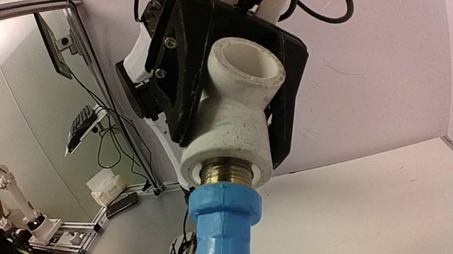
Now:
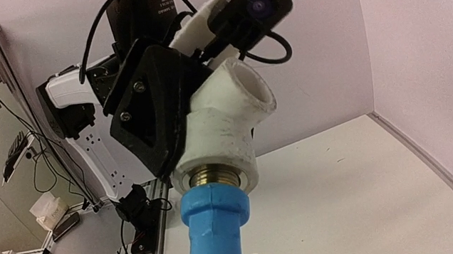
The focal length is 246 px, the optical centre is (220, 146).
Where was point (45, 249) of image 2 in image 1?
[97, 224]
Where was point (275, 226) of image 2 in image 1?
[343, 237]
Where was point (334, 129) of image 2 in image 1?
[408, 148]
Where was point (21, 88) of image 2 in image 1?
[98, 62]
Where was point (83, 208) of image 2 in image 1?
[143, 189]
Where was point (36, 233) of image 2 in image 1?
[88, 206]
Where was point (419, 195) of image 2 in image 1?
out of view
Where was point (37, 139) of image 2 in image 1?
[107, 114]
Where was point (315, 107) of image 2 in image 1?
[393, 123]
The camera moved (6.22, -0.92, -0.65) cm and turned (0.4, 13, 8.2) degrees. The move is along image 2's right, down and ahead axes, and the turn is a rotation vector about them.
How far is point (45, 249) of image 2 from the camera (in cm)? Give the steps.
In image 1: (97, 224)
Lens distortion: too large to triangulate
Depth ≈ 69.8 cm
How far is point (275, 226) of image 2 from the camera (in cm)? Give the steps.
In image 1: (343, 237)
Lens distortion: too large to triangulate
Depth ≈ 52.4 cm
